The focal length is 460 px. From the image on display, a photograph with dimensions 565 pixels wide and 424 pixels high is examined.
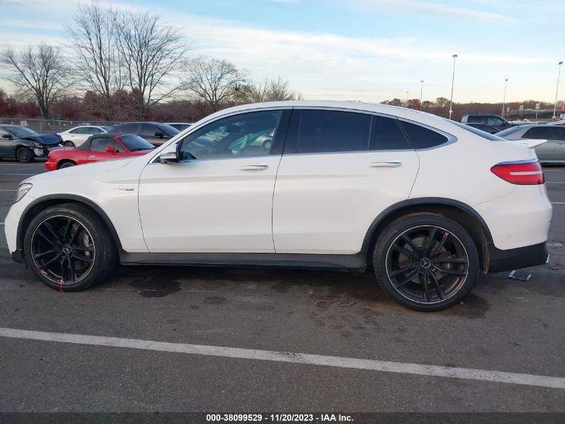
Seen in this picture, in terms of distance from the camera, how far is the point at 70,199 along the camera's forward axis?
438 centimetres

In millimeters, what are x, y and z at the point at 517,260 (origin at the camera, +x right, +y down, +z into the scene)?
(1958, 407, 3817)

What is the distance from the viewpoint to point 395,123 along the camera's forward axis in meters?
3.99

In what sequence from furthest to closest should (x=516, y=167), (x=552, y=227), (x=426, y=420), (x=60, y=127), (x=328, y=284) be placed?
(x=60, y=127)
(x=552, y=227)
(x=328, y=284)
(x=516, y=167)
(x=426, y=420)

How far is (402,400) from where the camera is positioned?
2689 mm

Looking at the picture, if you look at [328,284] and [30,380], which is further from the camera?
[328,284]

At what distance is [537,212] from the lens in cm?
376

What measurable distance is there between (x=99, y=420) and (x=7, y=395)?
67cm

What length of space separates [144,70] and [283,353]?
1844 inches

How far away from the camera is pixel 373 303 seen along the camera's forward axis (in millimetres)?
4136

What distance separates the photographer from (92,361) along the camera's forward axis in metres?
3.13

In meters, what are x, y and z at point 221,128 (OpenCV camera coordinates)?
(-0.56, -0.77, 4.23)

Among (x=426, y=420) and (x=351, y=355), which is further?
(x=351, y=355)

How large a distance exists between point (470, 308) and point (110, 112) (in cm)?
4775

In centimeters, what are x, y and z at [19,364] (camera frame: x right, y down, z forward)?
(-178, 103, 310)

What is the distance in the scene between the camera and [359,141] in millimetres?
3978

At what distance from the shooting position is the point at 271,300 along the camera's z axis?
4207 millimetres

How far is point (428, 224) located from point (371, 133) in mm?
917

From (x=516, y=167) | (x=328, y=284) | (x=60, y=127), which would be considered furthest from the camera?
(x=60, y=127)

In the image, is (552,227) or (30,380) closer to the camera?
(30,380)

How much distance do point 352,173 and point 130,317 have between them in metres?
2.21

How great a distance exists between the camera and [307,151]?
400 cm

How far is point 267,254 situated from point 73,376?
1.81 metres
